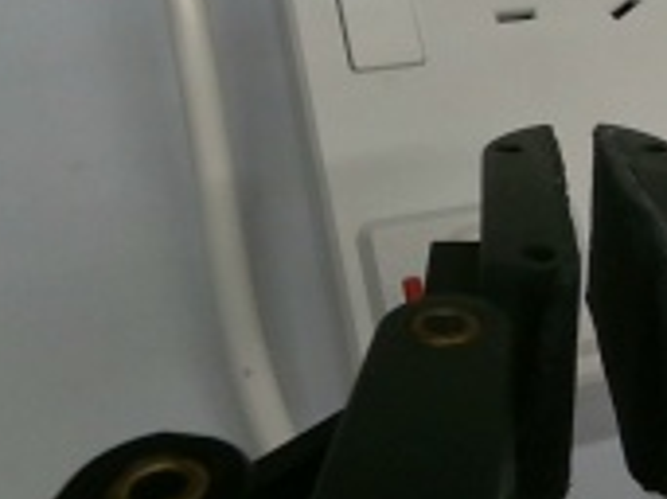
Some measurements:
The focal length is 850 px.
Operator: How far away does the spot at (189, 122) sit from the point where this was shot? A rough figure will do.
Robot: 6in
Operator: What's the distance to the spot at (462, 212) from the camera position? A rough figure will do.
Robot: 6in
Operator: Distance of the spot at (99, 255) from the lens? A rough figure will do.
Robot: 7in
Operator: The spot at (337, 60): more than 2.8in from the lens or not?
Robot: yes
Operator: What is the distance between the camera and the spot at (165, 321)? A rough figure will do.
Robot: 7in
